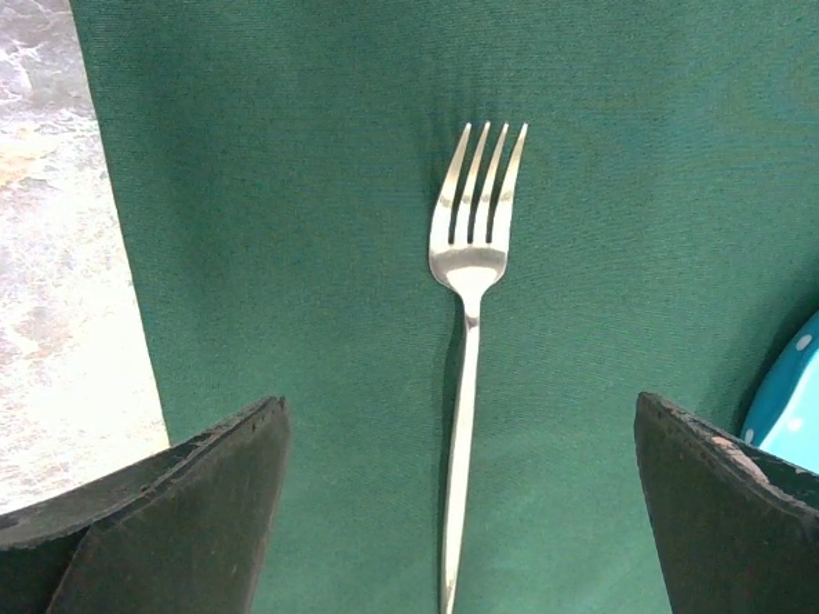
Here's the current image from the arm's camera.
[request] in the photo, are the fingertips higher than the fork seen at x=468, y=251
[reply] no
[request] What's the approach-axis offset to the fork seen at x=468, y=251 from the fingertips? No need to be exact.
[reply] 6 centimetres
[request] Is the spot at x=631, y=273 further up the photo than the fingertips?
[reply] yes
